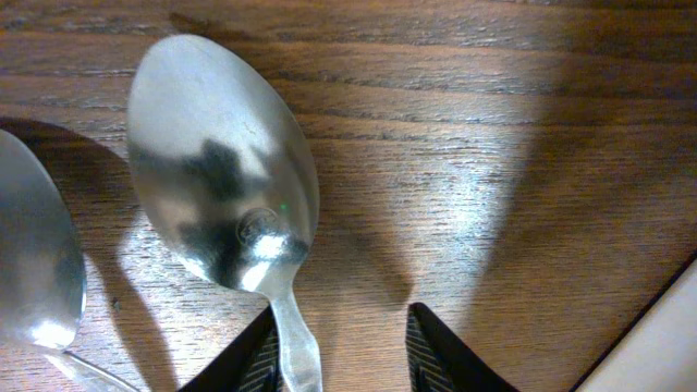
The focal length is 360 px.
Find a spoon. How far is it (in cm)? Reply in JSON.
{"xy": [223, 173], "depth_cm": 6.2}
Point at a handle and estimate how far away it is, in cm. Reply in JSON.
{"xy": [301, 366], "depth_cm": 10.9}
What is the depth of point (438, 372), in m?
0.067
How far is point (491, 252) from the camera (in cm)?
9.0
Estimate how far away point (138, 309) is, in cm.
9.2
